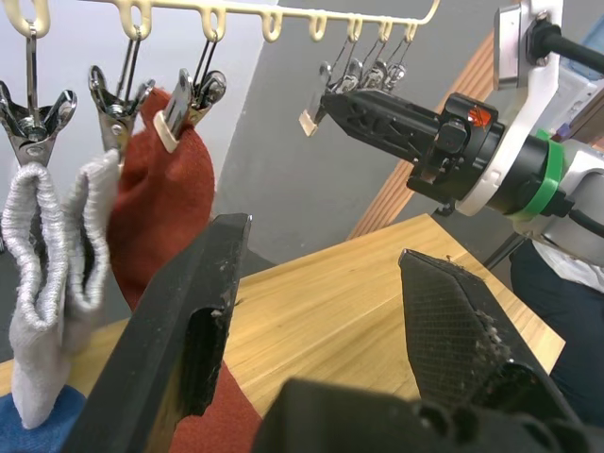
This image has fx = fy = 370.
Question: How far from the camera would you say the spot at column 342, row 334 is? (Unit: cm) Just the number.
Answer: 37.7

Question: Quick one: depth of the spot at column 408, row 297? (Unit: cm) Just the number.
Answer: 9.6

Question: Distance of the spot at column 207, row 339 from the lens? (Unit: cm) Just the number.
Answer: 6.4

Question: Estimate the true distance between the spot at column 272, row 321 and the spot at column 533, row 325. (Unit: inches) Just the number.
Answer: 12.7

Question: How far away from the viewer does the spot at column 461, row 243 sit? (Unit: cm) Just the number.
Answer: 58.7

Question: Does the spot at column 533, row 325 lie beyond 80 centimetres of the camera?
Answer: no

